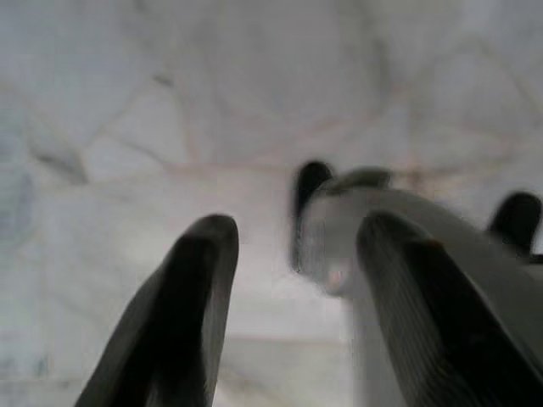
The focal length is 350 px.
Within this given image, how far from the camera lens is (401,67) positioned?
1.877 feet

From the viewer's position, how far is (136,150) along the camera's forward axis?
2.057 ft

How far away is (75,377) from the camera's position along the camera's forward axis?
72.8 cm

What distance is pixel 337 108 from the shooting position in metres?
0.589

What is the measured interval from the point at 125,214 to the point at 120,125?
6.53 inches

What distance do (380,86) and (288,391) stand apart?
601 millimetres

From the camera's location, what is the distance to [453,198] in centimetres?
60.0

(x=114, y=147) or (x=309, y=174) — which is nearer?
(x=309, y=174)

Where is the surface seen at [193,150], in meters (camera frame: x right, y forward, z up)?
(-0.140, 0.619, 0.096)

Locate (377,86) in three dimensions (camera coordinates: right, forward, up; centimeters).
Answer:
(17.9, 57.9, 19.8)

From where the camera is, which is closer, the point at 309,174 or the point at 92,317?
the point at 309,174

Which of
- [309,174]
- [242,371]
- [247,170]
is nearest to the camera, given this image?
[309,174]

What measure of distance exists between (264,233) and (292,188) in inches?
3.84

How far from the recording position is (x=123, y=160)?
63.2 cm

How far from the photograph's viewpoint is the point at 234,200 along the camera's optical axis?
0.629 m

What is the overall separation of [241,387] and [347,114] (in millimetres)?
568

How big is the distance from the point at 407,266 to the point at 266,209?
0.556 meters

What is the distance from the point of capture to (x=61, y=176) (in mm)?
648

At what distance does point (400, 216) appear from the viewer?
0.315 ft

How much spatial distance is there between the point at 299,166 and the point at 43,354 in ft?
2.177

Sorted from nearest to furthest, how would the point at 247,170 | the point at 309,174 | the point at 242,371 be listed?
the point at 309,174 < the point at 247,170 < the point at 242,371

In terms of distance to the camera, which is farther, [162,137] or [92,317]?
[92,317]

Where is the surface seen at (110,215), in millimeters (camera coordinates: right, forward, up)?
(-303, 653, -22)
